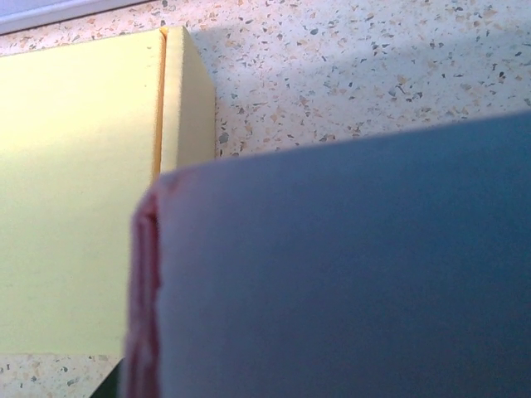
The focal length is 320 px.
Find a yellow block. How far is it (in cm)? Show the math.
Pixel: (100, 115)
Edges: (107, 39), (107, 353)
Size in pixels = 353 − 39 = 314 px
True size ≈ 10.0 cm
Depth = focal length × true size / size in pixels = 320 × 10.0 / 314 = 10.2 cm
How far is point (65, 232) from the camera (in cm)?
9.5
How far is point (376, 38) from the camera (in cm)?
13.7
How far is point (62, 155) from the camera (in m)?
0.102
